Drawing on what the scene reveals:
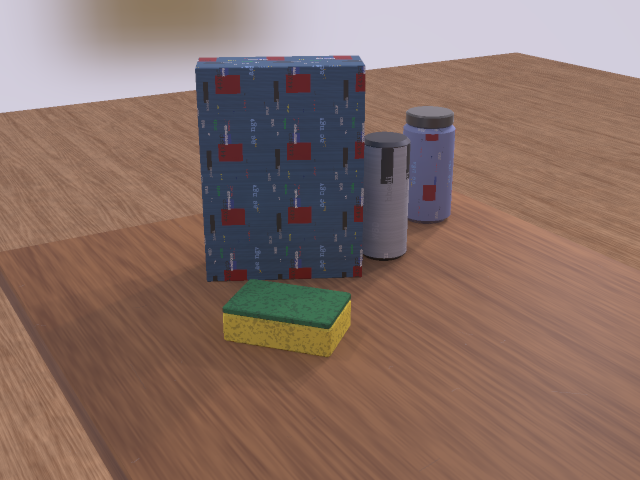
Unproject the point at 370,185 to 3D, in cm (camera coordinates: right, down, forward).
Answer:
(5.4, -5.8, 91.6)

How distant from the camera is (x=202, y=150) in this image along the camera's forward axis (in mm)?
844

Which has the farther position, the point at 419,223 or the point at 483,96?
the point at 483,96

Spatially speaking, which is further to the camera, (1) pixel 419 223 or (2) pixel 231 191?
(1) pixel 419 223

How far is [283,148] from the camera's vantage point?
0.848 m

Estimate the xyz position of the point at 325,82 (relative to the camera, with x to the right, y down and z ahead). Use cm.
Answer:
(0.5, -15.1, 82.7)

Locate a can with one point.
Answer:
(385,195)

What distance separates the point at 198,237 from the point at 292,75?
0.891 ft

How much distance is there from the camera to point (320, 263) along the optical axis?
35.32 inches

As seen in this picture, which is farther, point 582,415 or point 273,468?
point 582,415

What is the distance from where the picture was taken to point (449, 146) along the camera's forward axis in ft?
3.346

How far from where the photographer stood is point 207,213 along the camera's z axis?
0.868 m

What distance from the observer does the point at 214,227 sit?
874mm

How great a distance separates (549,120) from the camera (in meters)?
4.880

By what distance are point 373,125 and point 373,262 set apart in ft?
12.801

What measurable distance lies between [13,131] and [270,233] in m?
4.162

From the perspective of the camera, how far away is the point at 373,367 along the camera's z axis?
28.91 inches

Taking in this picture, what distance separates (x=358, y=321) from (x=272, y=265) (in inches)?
5.05

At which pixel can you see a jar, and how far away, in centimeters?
(430, 163), 101.8 centimeters
